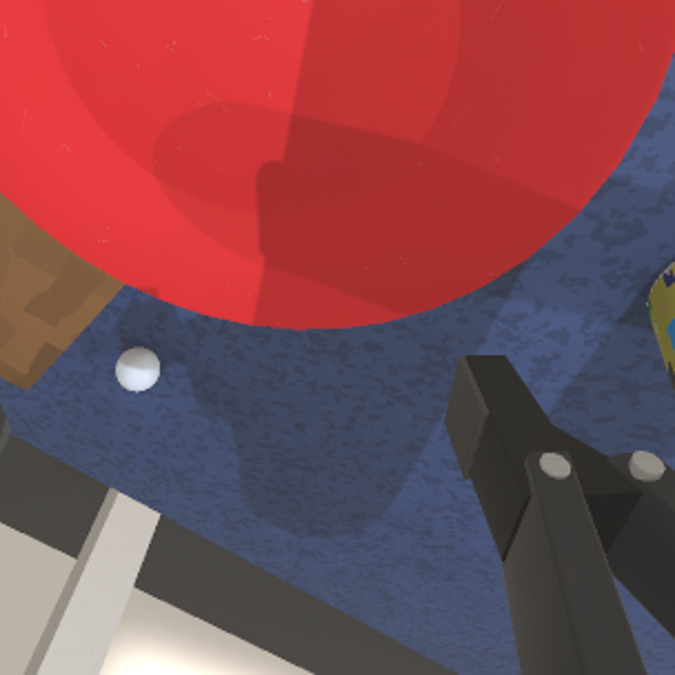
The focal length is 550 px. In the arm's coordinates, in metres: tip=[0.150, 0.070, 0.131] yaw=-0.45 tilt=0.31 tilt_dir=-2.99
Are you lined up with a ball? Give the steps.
Ball: at (138, 369)
Going straight down, the gripper lands at: (321, 124)
Gap right in the picture: about -0.098 m
Gap up in the picture: about -0.166 m
Picture right, in the arm's axes = (cos(yaw), sin(yaw)) = (cos(-0.45), sin(-0.45)) = (0.900, -0.435)
Picture up, in the arm's axes = (-sin(yaw), cos(yaw)) = (0.435, 0.900)
Move = gap right * picture right + gap up * picture up = -0.098 * (0.900, -0.435) + (-0.166) * (0.435, 0.900) = (-0.160, -0.107) m
Target = tip + move = (0.150, 0.070) + (-0.160, -0.107) = (-0.010, -0.037) m
Distance to move = sqrt((-0.160)^2 + (-0.107)^2) = 0.192 m
Lined up (within 0.02 m)? 0.192 >= 0.02, so no
